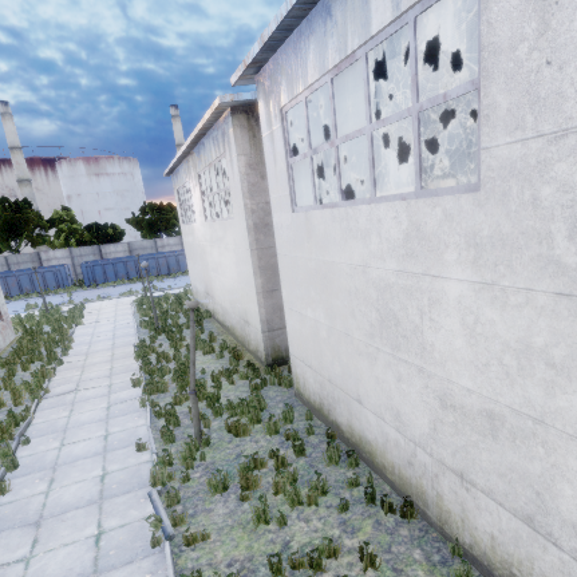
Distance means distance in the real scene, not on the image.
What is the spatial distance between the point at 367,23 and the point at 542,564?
6.90 meters

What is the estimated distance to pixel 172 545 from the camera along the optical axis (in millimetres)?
6648

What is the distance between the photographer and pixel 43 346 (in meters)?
20.0

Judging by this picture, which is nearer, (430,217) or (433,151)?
(430,217)

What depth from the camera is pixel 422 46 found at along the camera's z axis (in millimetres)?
10445

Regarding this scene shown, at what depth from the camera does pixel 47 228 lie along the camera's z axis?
51.2 metres

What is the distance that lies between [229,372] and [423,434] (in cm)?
850

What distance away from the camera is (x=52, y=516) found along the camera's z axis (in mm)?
7890

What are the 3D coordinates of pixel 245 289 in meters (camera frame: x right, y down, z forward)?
(-1.39, 0.12, 14.98)

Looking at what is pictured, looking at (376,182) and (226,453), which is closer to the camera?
(376,182)

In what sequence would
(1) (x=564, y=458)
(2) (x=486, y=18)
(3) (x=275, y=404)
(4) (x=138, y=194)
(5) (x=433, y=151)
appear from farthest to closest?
(4) (x=138, y=194) → (5) (x=433, y=151) → (3) (x=275, y=404) → (2) (x=486, y=18) → (1) (x=564, y=458)

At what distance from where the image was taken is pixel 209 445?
968 cm

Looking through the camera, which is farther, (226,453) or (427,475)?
(226,453)

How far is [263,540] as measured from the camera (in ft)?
21.1

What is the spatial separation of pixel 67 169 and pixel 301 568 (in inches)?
3259

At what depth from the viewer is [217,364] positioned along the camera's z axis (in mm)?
15337

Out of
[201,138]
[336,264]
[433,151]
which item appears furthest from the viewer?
[201,138]

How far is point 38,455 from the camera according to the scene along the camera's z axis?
33.9ft

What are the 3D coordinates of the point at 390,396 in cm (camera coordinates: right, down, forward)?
(169, 180, 677)

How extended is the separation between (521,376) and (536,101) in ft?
8.48

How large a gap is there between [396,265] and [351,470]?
4.28 m

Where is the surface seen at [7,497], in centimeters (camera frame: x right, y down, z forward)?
(-557, 422, 874)

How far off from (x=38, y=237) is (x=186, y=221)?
34714 millimetres
